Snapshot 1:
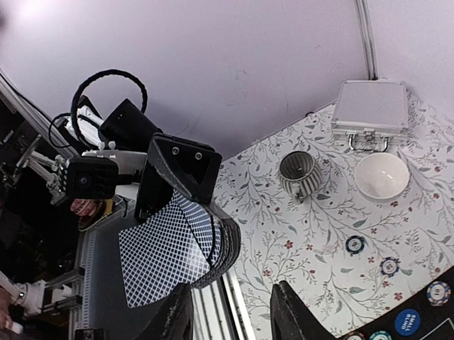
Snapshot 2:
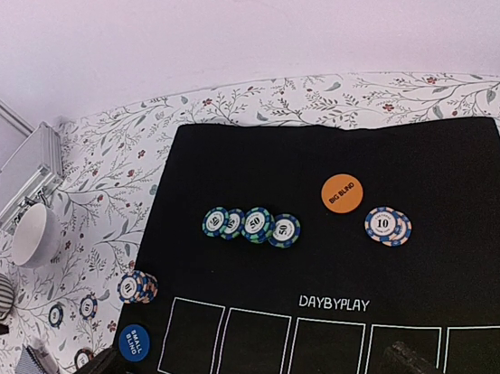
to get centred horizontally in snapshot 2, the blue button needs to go right.
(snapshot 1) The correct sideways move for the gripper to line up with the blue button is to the right.
